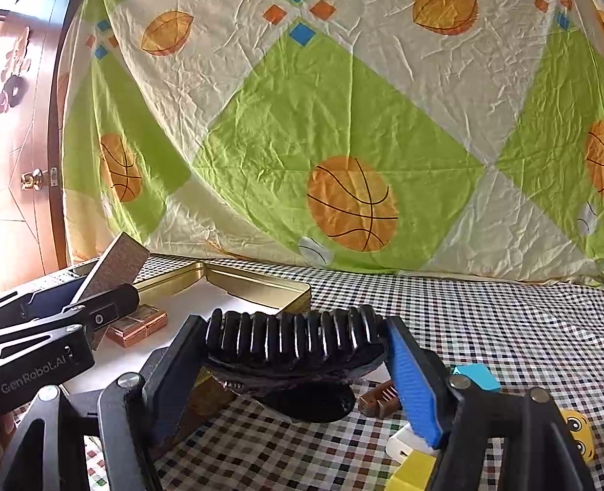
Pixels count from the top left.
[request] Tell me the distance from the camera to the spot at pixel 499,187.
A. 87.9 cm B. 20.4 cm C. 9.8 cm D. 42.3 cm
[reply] D
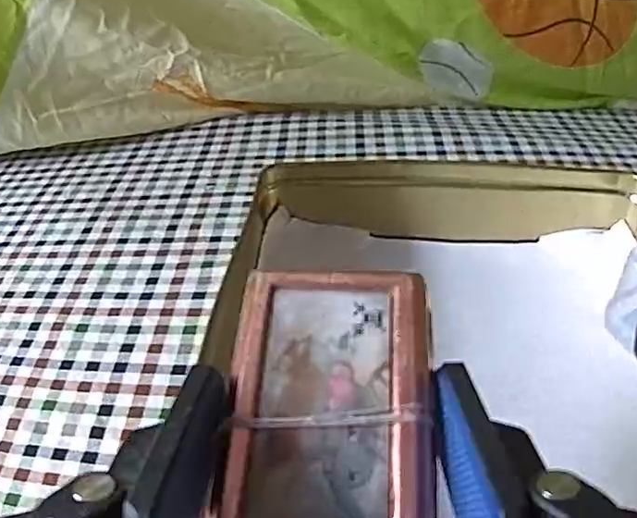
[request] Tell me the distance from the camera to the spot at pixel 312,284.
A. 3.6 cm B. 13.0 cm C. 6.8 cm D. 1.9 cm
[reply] B
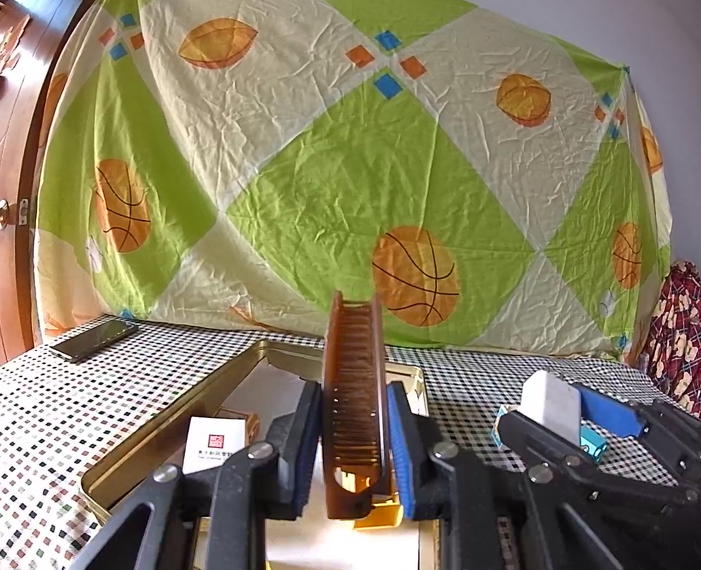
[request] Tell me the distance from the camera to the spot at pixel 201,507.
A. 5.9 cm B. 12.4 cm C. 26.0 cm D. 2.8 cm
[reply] A
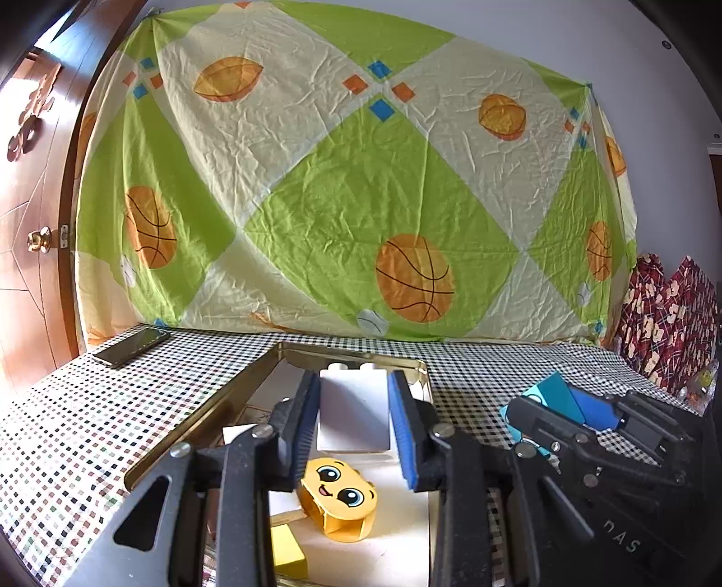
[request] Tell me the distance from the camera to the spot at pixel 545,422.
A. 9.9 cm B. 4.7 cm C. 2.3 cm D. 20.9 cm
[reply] A
